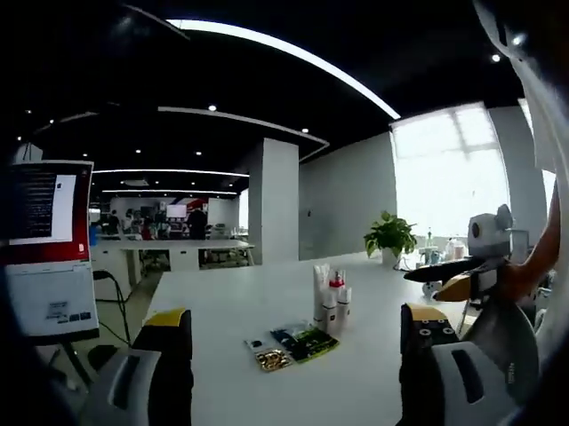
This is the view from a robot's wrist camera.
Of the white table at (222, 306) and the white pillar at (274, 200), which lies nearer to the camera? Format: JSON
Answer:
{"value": "white table"}
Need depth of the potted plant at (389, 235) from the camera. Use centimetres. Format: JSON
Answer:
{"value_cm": 109.8}
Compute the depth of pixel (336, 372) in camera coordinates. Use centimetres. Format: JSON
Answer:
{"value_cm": 26.3}
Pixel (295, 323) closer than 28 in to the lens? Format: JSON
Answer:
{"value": true}
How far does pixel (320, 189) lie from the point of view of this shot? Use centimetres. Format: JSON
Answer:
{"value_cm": 367.8}
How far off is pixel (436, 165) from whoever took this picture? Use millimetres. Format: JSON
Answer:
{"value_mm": 1885}
